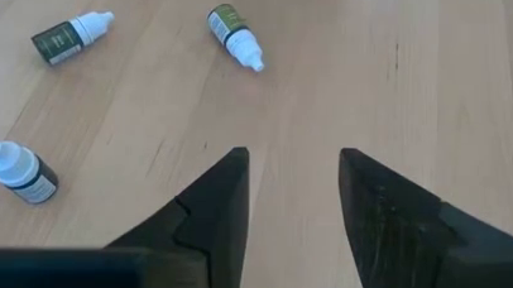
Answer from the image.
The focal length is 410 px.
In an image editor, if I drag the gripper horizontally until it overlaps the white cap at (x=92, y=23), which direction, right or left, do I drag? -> left
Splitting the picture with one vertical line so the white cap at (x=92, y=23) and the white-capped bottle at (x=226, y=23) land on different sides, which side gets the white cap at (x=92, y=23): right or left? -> left
